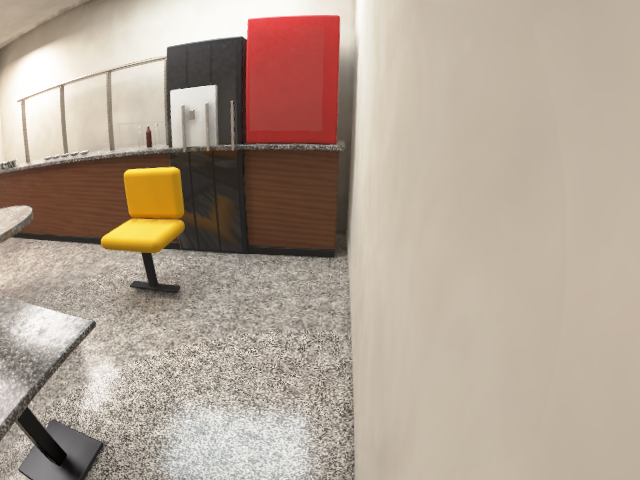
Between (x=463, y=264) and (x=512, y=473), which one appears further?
(x=463, y=264)

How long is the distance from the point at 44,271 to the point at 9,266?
2.353 ft

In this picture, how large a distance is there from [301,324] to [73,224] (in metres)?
2.968

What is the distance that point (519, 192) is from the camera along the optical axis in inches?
7.50

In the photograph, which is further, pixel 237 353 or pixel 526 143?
pixel 237 353

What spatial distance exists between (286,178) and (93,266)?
79.77 inches

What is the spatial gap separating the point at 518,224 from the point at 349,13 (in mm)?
3107

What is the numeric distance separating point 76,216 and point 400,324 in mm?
3694

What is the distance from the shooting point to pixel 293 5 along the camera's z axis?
2.432 metres

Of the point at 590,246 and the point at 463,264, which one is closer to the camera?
the point at 590,246

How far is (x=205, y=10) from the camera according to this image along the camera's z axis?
96.67 inches

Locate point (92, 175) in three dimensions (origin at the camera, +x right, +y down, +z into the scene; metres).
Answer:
(-2.350, -0.666, 2.612)

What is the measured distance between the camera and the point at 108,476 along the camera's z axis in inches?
32.24

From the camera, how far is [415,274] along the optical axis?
18.85 inches

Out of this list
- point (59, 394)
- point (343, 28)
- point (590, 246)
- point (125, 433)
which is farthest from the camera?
point (343, 28)

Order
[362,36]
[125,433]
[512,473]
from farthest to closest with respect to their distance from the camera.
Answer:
[362,36]
[125,433]
[512,473]

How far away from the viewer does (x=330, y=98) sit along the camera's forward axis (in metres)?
2.240

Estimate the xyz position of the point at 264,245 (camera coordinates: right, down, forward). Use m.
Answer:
(-0.498, 0.049, 2.795)

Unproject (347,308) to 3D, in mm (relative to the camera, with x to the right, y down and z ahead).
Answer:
(185, 462, 2081)

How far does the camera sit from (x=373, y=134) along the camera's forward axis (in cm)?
111.2

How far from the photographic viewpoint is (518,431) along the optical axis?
0.503ft

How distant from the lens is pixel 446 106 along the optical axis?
0.337 m

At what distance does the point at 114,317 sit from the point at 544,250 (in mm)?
2334
